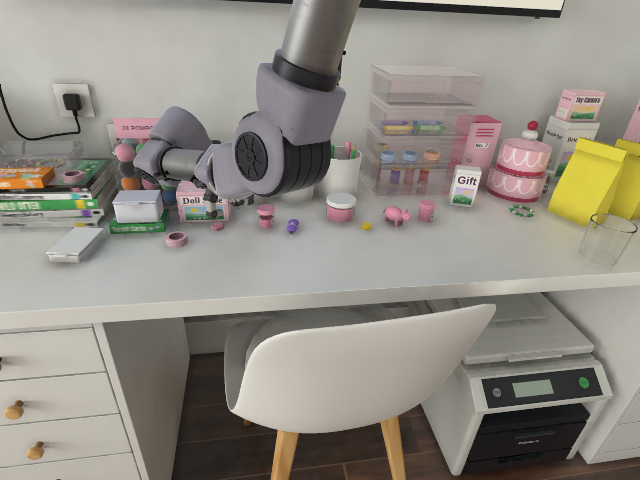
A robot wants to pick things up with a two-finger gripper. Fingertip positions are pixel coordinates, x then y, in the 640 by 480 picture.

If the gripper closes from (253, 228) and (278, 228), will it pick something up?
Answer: No

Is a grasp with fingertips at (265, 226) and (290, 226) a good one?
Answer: No

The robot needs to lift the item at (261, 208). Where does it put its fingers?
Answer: [[254, 220], [278, 220]]

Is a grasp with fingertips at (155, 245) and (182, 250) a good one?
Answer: No

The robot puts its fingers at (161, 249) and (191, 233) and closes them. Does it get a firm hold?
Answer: Yes

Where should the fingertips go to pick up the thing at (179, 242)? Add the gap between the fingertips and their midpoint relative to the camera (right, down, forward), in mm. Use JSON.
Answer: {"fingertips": [[160, 243], [193, 239]], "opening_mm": 65, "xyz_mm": [-294, 3, 830]}

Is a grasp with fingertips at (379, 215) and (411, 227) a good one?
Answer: Yes

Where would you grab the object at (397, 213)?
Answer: [[383, 214], [411, 226]]

